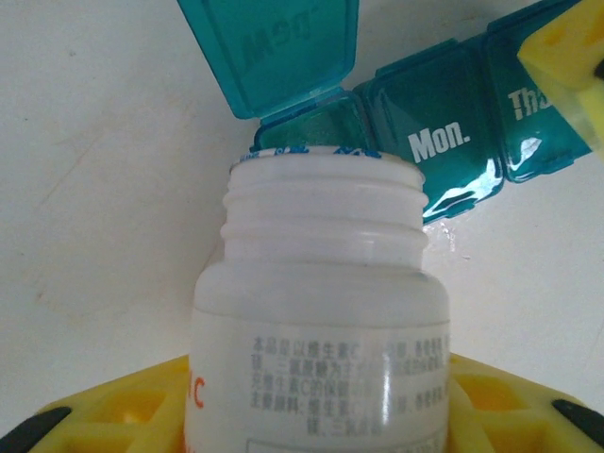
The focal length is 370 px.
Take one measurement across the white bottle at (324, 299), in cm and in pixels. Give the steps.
Physical size: about 4.4 cm
Opposite edges: (194, 299), (448, 299)
Size in the image = 448 - 194 = 254 px
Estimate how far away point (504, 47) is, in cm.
8.3
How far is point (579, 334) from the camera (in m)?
0.138
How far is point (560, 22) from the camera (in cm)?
7.1
